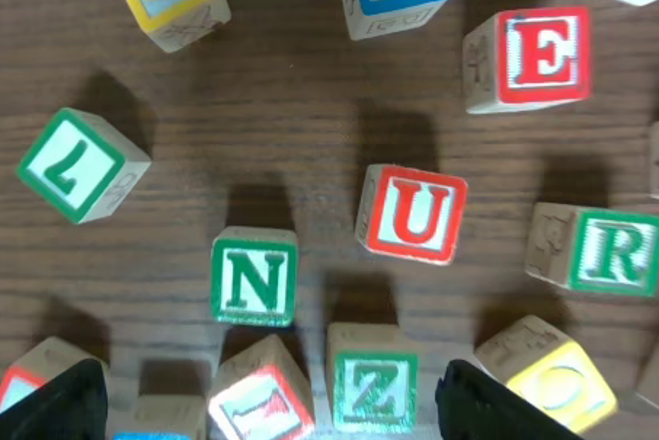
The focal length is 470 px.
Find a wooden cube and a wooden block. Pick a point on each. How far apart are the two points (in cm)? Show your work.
Wooden cube: pixel (528, 47), depth ≈ 15.3 cm
Wooden block: pixel (259, 394), depth ≈ 16.9 cm
Offset across the image ≈ 14.8 cm
Depth offset = 16.9 - 15.3 = 1.6 cm
Straight-line distance = sqrt(offset across the image^2 + depth offset^2) = sqrt(14.8^2 + 1.6^2) = 14.9 cm
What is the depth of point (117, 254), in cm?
19.7
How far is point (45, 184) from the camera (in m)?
0.164
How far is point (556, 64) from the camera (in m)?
0.153
